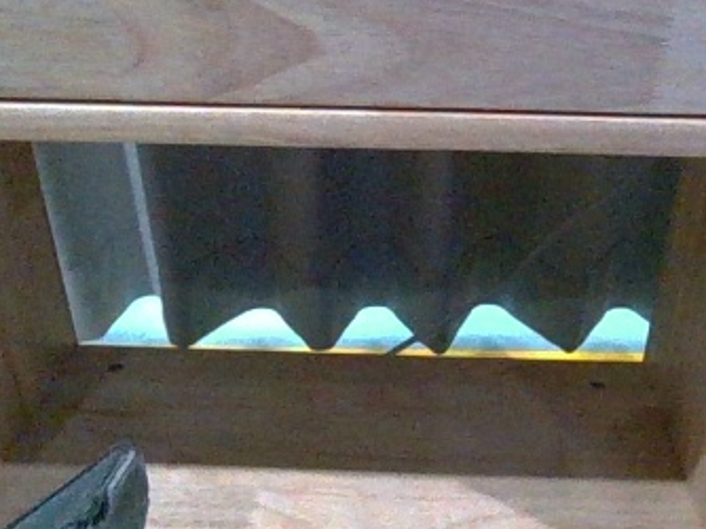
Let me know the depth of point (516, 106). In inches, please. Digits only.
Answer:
15.0
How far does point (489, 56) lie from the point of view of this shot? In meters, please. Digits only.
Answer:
0.371
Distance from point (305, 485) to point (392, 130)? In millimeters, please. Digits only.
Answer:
366
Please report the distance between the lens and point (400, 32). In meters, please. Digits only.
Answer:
0.373
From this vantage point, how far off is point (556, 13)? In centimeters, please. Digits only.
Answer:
36.5
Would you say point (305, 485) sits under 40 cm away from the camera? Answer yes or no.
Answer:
No
